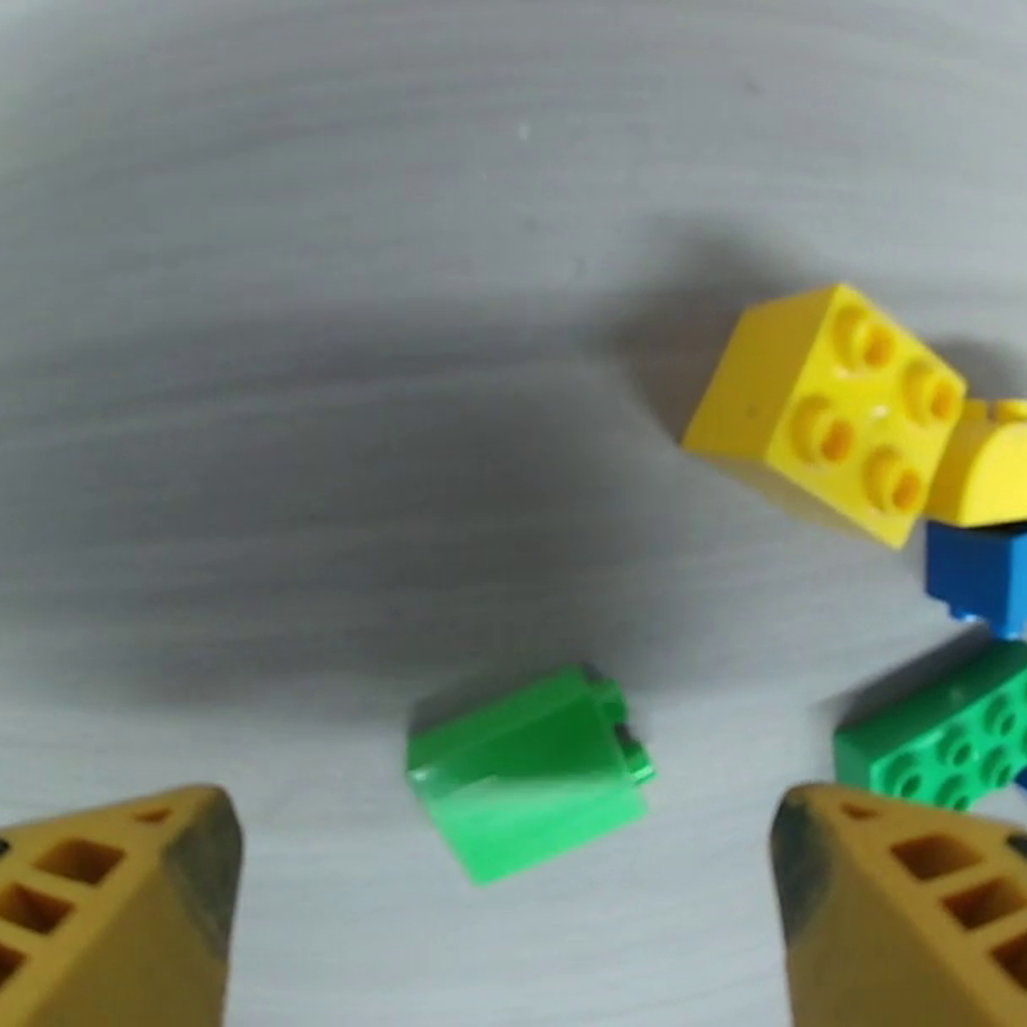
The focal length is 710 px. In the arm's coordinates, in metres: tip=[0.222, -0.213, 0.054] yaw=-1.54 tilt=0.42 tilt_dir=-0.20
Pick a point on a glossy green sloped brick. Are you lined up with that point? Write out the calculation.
Glossy green sloped brick: at (526, 794)
Spot straight below the gripper: (486, 749)
Gap right in the image ≈ 0.007 m
Gap up in the image ≈ -0.010 m
Image right, in the arm's axes = (cos(yaw), sin(yaw)) = (cos(-1.54), sin(-1.54)) = (0.031, -1.000)
Image up, in the arm's axes = (-sin(yaw), cos(yaw)) = (1.000, 0.031)
Move = gap right * image right + gap up * image up = 0.007 * (0.031, -1.000) + (-0.010) * (1.000, 0.031) = (-0.010, -0.007) m
Goal = tip + move = (0.222, -0.213) + (-0.010, -0.007) = (0.212, -0.220) m
Distance to move = sqrt((-0.010)^2 + (-0.007)^2) = 0.012 m
Lined up (within 0.02 m)? 0.012 < 0.02, so yes
